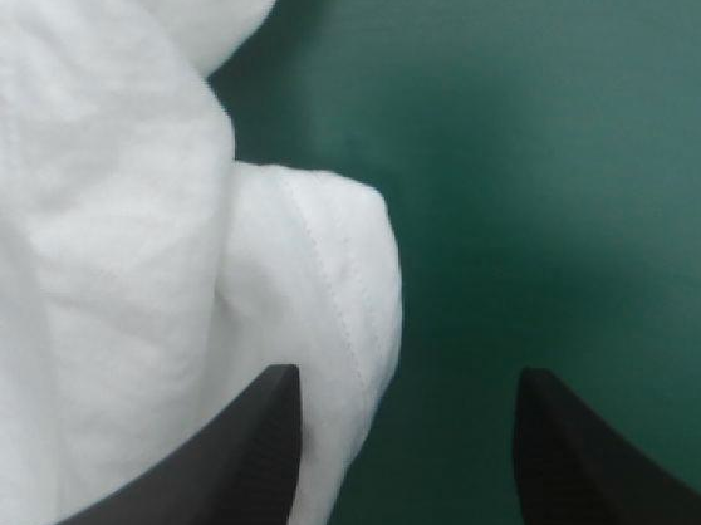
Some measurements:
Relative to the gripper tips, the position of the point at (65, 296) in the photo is higher.
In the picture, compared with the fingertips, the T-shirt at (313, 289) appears higher.
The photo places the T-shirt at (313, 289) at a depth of 12.2 cm.
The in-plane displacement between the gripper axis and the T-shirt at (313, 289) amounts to 1.9 cm left and 2.3 cm up.
